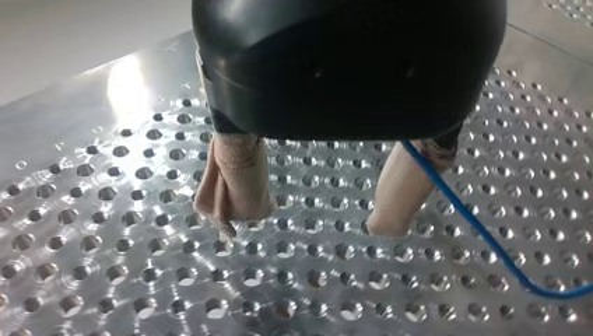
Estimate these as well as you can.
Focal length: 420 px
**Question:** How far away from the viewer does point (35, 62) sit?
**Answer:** 26.6 centimetres.

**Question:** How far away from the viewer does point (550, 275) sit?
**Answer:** 20.5 centimetres.

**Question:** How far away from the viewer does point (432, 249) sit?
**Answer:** 20.7 centimetres.

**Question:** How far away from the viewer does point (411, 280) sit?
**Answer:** 19.5 centimetres.

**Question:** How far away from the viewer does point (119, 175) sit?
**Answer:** 21.5 centimetres.

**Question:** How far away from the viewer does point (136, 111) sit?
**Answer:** 24.7 centimetres.

